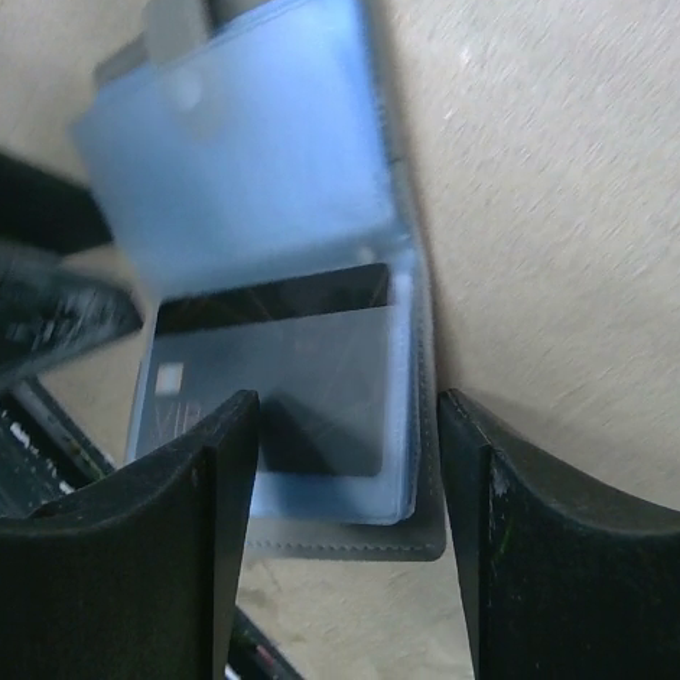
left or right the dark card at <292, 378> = left
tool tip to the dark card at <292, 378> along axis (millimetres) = 6
